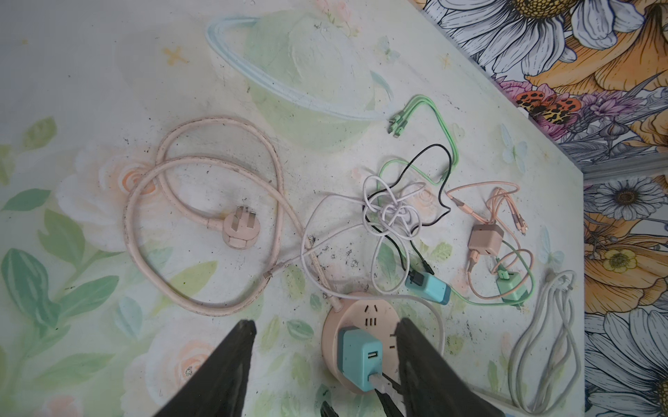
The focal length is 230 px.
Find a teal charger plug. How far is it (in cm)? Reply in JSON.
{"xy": [360, 348], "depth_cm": 22.4}
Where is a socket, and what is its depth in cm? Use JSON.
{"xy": [370, 315], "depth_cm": 28.3}
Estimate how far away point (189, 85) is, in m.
0.26
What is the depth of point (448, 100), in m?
0.45
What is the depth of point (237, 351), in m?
0.08
